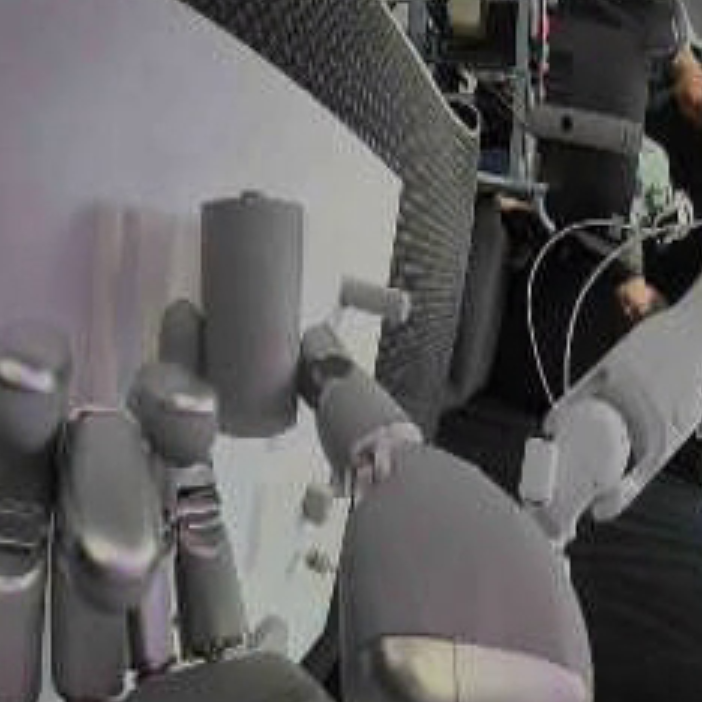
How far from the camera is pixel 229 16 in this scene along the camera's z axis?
0.145m

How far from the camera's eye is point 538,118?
1107 millimetres

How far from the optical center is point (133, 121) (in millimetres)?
114

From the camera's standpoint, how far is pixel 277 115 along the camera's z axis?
182 mm

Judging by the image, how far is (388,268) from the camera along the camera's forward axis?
1.139 feet

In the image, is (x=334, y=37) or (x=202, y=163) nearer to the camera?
(x=202, y=163)

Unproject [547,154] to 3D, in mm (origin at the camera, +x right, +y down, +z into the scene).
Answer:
(631, -496, 1187)

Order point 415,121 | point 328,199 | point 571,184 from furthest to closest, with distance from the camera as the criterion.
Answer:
1. point 571,184
2. point 415,121
3. point 328,199

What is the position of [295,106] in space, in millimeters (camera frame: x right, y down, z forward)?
(-24, -100, 194)

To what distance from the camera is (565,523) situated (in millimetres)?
355

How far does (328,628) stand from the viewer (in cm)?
42.4

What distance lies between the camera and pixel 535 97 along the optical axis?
116.2 centimetres

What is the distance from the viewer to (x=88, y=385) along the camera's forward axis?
11.2 cm

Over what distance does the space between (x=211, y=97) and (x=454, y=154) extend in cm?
43.8

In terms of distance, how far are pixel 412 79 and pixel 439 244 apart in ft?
0.628

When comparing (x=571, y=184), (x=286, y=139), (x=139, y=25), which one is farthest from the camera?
(x=571, y=184)

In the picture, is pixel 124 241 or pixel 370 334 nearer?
pixel 124 241

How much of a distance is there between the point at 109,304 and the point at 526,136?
4.298 ft

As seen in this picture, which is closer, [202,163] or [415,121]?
[202,163]

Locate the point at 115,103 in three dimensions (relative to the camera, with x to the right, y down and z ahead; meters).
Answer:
(-0.071, -0.067, 0.106)

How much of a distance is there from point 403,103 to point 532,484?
290 millimetres

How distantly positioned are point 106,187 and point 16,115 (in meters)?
0.035

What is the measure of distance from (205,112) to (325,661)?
494mm
